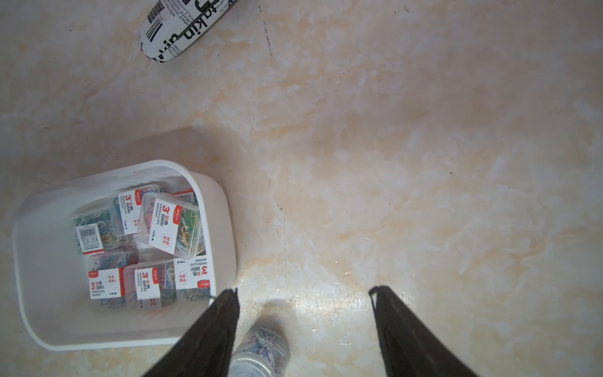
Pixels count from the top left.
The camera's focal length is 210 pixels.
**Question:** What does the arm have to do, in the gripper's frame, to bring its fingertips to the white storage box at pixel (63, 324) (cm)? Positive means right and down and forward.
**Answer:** [-28.6, 16.1, 9.1]

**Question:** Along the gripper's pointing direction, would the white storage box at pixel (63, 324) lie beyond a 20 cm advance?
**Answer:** No.

